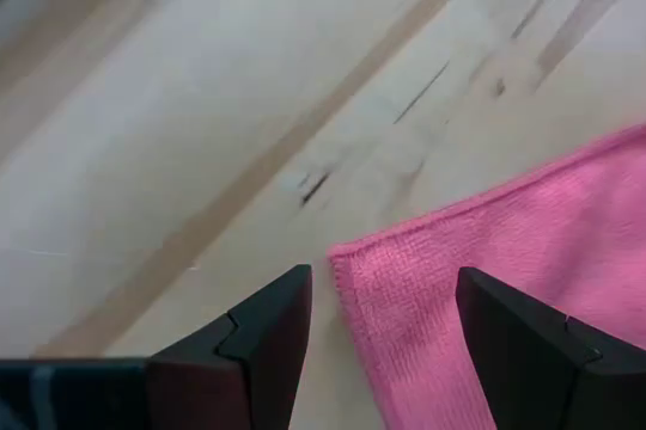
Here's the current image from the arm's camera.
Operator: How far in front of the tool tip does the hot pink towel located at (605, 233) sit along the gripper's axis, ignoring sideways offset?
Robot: approximately 0.029 metres
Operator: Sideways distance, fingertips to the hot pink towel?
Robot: right: 0.077 metres
